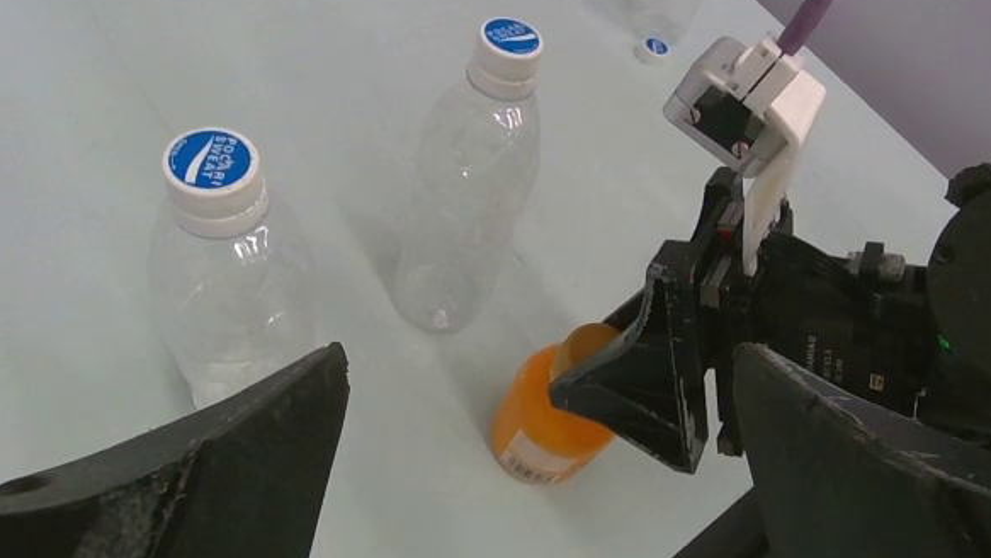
Numbering the items starting from the image's right edge, which gets number 1, the orange bottle near [543, 444] or the cap near [213, 176]?

the orange bottle

Treated as a south-up map, would the orange bottle near [543, 444] lie to the south of the cap near [213, 176]?

no

Does the right half of the photo contain less or more of the cap near [213, 176] than the left half?

less

Would the cap near [213, 176] need a longer hook than the orange bottle near [543, 444] to pull it in to the camera?

no

Suppose the wrist-camera picture is spun 180 degrees. Of the cap near [213, 176] or the orange bottle near [543, 444], which ends up closer to the image's top?

the orange bottle

